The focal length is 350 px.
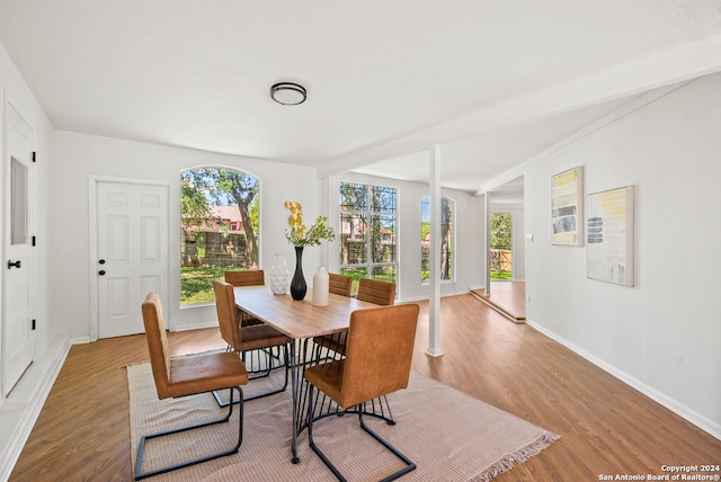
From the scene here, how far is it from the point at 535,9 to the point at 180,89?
2.58 meters

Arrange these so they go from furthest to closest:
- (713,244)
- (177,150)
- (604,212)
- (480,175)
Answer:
(480,175) > (177,150) > (604,212) > (713,244)

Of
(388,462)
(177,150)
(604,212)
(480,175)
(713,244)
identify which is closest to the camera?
(388,462)

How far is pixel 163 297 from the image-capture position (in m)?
4.71

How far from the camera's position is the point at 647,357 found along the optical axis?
114 inches

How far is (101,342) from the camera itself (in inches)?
164

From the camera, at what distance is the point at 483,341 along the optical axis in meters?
4.38

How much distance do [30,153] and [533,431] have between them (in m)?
4.58

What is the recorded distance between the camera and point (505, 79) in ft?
8.65

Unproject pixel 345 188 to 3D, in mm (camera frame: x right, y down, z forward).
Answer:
(-282, -971, 6551)

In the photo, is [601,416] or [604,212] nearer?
[601,416]

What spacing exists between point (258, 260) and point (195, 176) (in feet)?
4.92

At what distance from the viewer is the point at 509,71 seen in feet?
8.24

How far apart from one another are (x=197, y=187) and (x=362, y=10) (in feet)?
12.7

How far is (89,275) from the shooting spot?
4215 mm

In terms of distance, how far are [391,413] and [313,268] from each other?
3704 mm

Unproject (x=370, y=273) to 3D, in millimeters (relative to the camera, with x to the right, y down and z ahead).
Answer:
(185, 622, 6844)

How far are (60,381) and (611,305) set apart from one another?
503 centimetres

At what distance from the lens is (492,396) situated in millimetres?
2834

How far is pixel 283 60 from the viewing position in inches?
94.3

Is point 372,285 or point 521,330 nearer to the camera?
point 372,285

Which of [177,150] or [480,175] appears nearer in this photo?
[177,150]

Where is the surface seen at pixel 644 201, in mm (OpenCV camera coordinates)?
(2389, -336, 2969)
